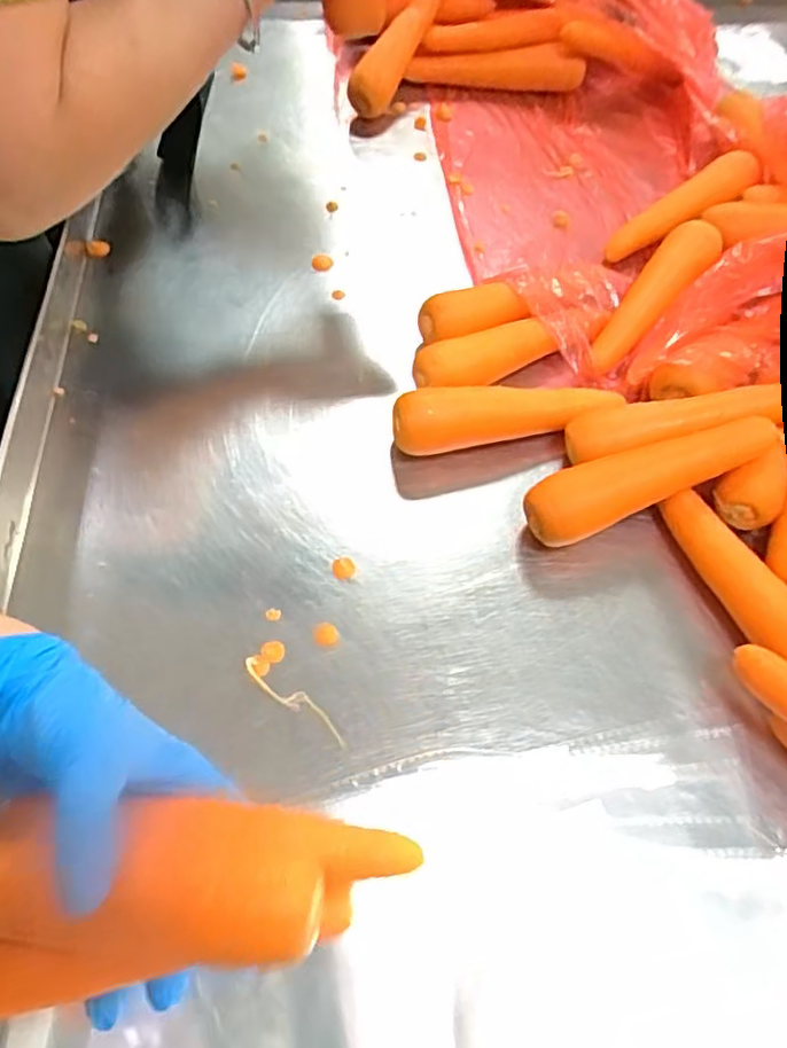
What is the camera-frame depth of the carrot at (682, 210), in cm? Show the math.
Edges: (603, 260), (756, 158)
True size parallel to the image plane ≈ 15.9 cm
Size in pixels = √((756 − 603)² + (260 − 158)²) = 184 px
Focal length ≈ 710 px
Distance from the camera = focal length × true size ÷ size in pixels = 710 × 15.9 ÷ 184 = 61.4 cm
